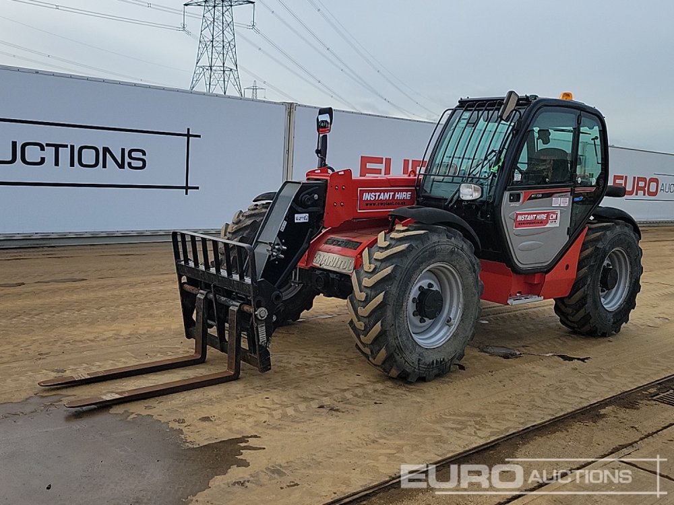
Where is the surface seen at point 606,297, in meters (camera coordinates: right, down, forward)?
(2.90, 0.48, 7.25)

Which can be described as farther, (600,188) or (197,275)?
(600,188)

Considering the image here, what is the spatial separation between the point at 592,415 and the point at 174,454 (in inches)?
116

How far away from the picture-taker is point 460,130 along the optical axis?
6.42 metres

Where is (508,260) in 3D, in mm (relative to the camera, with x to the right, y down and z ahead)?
(1555, 76, 6109)

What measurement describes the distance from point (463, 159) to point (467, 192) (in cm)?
50

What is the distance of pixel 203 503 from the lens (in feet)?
11.1

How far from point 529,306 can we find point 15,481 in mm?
6495

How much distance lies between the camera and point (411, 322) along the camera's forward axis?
5445mm

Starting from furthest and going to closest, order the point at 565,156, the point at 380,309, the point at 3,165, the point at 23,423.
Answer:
the point at 3,165
the point at 565,156
the point at 380,309
the point at 23,423

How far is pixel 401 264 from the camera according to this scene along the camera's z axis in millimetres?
5000

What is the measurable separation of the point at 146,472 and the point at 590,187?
16.4 ft

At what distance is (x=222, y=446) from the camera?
158 inches

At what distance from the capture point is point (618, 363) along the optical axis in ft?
20.2

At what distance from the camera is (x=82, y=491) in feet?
11.2

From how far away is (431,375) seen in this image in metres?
5.36

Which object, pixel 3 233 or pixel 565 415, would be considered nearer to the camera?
pixel 565 415

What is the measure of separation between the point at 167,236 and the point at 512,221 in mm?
8371

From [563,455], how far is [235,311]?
97.3 inches

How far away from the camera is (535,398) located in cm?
514

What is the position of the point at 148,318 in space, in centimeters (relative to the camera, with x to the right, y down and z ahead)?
(-194, 68, 694)

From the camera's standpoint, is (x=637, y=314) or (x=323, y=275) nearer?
(x=323, y=275)

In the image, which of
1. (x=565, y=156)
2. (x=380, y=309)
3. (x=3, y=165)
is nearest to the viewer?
(x=380, y=309)
